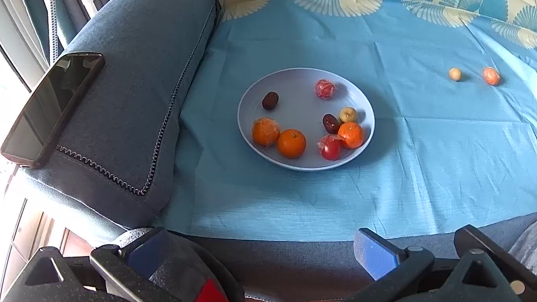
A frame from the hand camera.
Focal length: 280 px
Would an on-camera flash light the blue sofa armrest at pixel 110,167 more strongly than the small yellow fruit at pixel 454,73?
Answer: Yes
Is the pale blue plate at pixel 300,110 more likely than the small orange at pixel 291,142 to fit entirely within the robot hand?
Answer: No
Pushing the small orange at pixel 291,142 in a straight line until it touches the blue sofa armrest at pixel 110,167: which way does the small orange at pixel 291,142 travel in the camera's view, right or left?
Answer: Left
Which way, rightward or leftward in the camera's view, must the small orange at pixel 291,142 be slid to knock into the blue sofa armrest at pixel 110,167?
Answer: Leftward
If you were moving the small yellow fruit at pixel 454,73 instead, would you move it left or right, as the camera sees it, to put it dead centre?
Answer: Left
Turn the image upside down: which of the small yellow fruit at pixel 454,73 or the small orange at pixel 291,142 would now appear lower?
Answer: The small yellow fruit
